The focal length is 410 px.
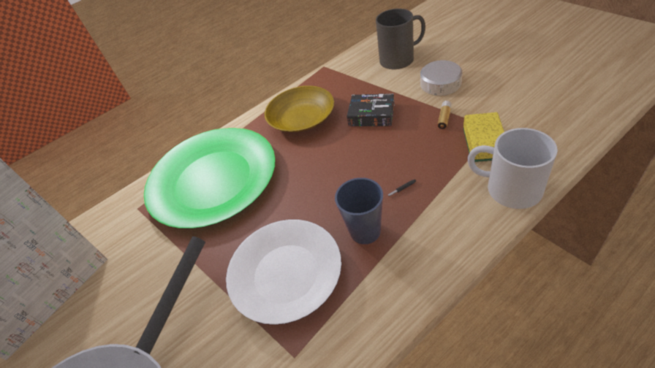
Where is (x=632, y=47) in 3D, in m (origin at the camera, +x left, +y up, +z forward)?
(-0.632, 0.284, 0.858)

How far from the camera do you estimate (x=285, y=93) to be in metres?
0.917

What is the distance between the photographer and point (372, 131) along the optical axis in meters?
0.825

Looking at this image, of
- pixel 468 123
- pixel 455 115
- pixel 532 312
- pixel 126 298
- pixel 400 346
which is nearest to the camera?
pixel 400 346

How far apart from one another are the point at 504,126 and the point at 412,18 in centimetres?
31.1

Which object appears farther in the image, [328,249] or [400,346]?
[328,249]

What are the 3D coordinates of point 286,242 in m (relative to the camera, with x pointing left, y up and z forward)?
(0.066, -0.094, 0.673)

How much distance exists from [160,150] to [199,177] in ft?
5.531

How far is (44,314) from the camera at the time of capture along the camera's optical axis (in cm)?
65.4

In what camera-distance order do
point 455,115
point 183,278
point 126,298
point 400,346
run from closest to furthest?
point 400,346, point 183,278, point 126,298, point 455,115

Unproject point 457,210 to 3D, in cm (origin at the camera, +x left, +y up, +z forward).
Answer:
(-20.8, -4.3, 66.5)

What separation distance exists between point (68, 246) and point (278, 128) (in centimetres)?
41.6

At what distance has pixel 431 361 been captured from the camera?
1355mm

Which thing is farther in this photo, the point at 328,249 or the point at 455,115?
the point at 455,115

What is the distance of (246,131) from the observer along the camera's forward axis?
860 mm

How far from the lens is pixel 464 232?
0.636m

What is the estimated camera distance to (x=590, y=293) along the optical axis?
141.0cm

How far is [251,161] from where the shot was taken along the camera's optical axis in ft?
2.682

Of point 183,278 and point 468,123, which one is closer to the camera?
point 183,278

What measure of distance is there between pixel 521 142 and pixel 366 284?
0.328 meters

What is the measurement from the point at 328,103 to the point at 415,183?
0.280m

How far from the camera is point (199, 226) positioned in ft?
2.322

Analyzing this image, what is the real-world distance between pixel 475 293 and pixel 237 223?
1.069 metres
